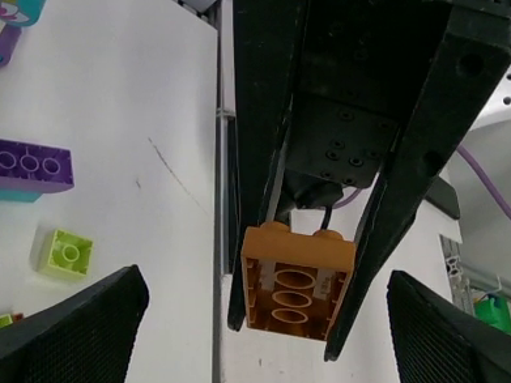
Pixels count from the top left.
(1) To push the lime green brick at (65, 254) off the farther of the photo's left and right edges, which side of it do I poke, left or right?
A. right
B. left
Solution: B.
(2) Suppose the planner mirrors the frame horizontally. Which side, right or left, holds the lime green brick at (65, 254)?
A. right
B. left
Solution: A.
